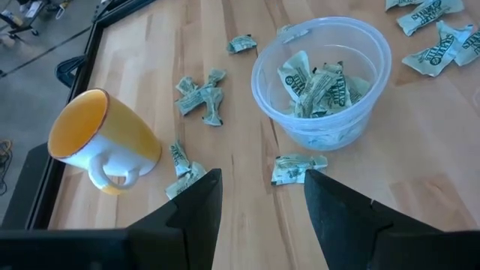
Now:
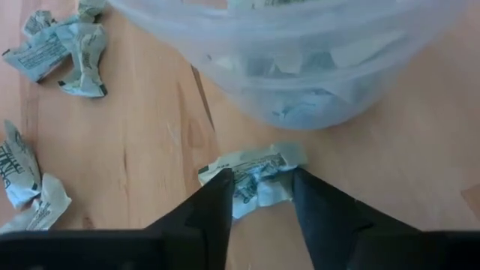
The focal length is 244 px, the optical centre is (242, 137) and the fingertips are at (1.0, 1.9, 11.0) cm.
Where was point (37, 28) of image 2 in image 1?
[185, 86]
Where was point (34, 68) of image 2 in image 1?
[186, 108]
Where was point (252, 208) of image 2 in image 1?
[292, 181]
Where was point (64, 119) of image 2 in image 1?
[199, 135]
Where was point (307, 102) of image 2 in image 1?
[323, 138]
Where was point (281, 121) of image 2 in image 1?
[310, 145]
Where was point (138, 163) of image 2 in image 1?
[239, 161]
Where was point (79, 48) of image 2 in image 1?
[212, 100]
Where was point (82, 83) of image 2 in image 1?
[212, 118]
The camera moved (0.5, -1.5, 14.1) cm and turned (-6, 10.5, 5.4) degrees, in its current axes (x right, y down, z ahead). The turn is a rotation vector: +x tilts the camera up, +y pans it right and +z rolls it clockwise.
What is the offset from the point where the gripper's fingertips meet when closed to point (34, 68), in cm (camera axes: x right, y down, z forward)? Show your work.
In image 1: (186, 108)
Lens distortion: small
With the camera's turn undone = (186, 108) rotated by (6, -10.5, -5.4) degrees = (131, 87)
Disparity in x = 131 - 34 = 97 px
Pixels from centre = 131 - 242 = -111 px
Depth = (focal length × move right - pixels from centre × move ahead) / disparity = (244 × 0.5 - (-111) × 14.1) / 97 = (122 - (-1565.1)) / 97 = 1687.1 / 97 = 17.4 cm
Right of the camera ≈ -15.1 cm
Down from the camera ≈ -5.0 cm
From the fingertips = (right, down, depth) - fingertips = (-15.1, -5.0, 17.4) - (1.0, 1.9, 11.0) = (-16.1, -6.9, 6.4) cm
Is that point where the fingertips would close? no
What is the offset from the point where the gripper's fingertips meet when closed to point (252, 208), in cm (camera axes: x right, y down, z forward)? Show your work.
In image 1: (292, 181)
Lens distortion: small
With the camera's turn undone = (292, 181) rotated by (6, -10.5, -5.4) degrees = (249, 152)
Disparity in y = 152 - 208 = -56 px
Pixels from centre = 152 - 137 = 15 px
Depth = (focal length × move down - pixels from centre × move ahead) / disparity = (244 × (-1.5) - 15 × 14.1) / (-56) = (-366 - 211.5) / (-56) = -577.5 / (-56) = 10.3 cm
Right of the camera = (x - centre x) × depth / focal length = (252 - 242) × 10.3 / 244 = 0.4 cm
Down from the camera = (y - centre y) × depth / focal length = (208 - 137) × 10.3 / 244 = 3.0 cm
From the fingertips = (right, down, depth) - fingertips = (0.4, 3.0, 10.3) - (1.0, 1.9, 11.0) = (-0.6, 1.1, -0.7) cm
Is that point where the fingertips would close? yes
